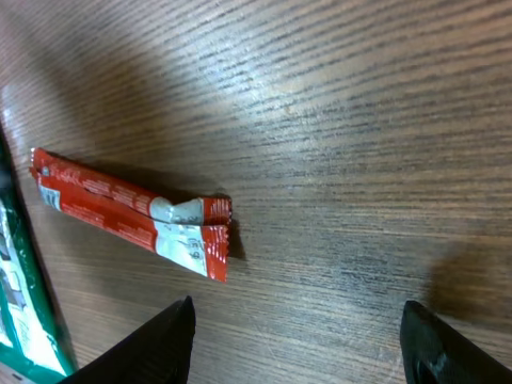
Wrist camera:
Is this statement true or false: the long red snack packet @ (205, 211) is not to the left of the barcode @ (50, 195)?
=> True
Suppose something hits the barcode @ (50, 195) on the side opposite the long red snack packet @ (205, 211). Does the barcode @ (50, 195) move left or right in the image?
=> Right
